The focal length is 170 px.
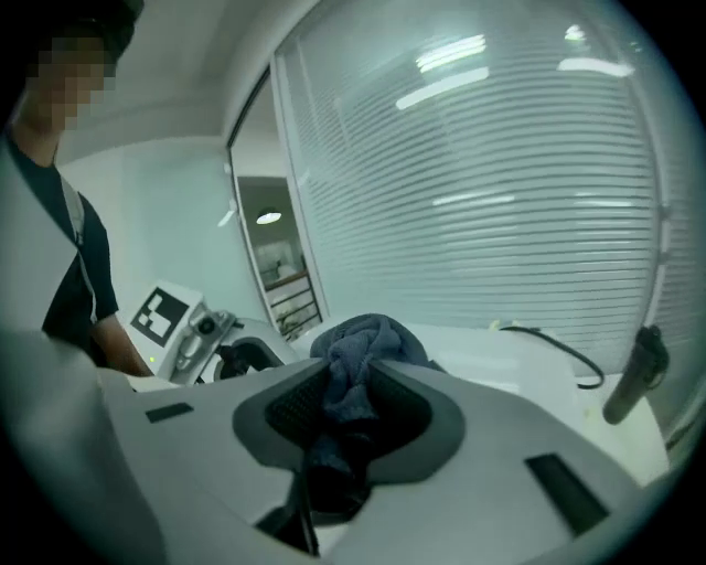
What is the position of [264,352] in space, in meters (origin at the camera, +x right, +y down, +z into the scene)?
(-0.099, 0.083, 0.163)

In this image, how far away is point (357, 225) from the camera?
1.764 feet

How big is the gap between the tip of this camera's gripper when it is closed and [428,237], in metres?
0.402

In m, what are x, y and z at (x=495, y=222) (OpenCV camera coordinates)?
(0.322, -0.125, 0.300)

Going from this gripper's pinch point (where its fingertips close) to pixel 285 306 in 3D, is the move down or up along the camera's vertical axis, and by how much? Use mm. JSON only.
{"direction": "down", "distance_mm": 323}

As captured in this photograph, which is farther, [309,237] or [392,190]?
[309,237]

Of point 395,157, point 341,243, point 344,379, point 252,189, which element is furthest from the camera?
point 252,189

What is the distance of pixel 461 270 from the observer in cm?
38.0

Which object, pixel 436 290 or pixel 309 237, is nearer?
pixel 436 290

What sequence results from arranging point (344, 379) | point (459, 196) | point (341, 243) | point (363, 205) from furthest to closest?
point (341, 243) > point (363, 205) > point (459, 196) > point (344, 379)

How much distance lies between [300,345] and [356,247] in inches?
14.33

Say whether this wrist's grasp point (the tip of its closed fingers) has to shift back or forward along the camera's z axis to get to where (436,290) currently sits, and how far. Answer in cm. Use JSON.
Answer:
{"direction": "forward", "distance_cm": 32.8}

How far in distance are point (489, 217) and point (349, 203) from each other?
16.21 inches

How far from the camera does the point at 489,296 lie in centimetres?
34.8

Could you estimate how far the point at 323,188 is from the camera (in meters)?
0.576

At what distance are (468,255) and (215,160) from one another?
188.6 cm

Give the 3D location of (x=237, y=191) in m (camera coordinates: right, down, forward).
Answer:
(-1.039, -0.771, 1.220)

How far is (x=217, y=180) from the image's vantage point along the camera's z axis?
1.065m

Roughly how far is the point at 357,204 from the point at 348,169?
0.127m

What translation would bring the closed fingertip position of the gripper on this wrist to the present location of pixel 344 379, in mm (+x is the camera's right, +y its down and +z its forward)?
(1, 12, -9)

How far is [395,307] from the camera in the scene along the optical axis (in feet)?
1.733

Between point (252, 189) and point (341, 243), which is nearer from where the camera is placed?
point (341, 243)

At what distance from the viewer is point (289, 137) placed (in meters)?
0.595

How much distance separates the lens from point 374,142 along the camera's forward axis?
1.352 feet

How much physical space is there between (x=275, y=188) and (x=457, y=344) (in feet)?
7.727

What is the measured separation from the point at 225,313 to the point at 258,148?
2.123 meters

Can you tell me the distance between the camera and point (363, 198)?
0.497 metres
